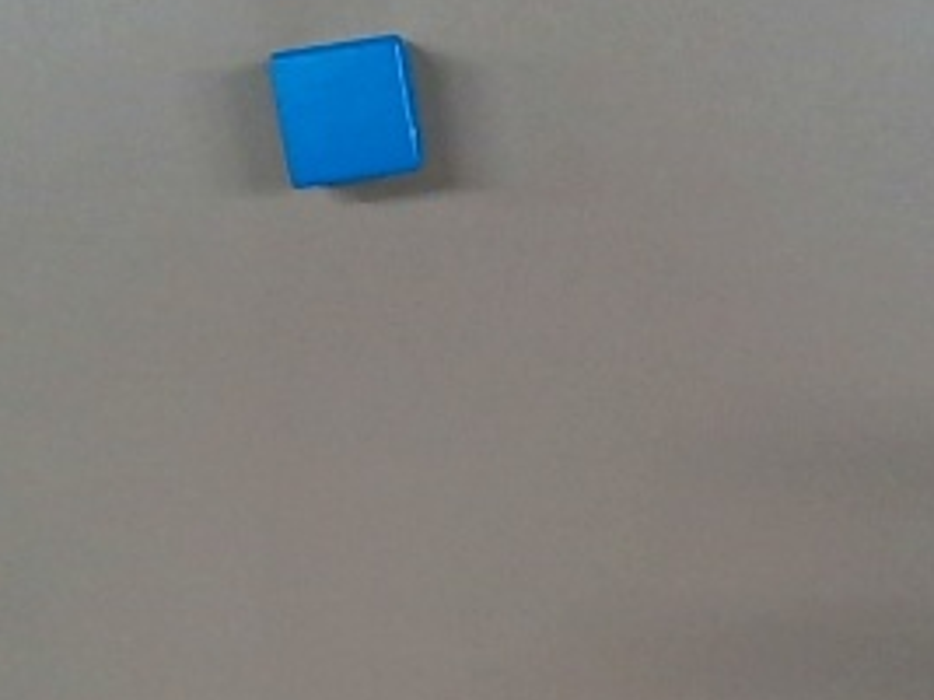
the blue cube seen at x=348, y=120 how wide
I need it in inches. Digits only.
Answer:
2
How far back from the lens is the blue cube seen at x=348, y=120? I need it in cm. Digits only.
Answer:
50
